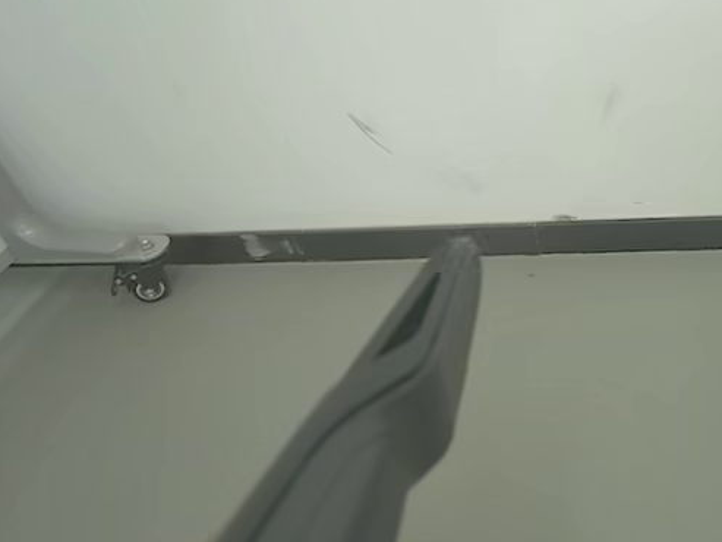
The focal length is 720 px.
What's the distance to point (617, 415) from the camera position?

approx. 65 centimetres

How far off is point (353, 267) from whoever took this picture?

approx. 97 centimetres

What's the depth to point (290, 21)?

approx. 77 centimetres

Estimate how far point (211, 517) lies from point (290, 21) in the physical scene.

approx. 49 centimetres

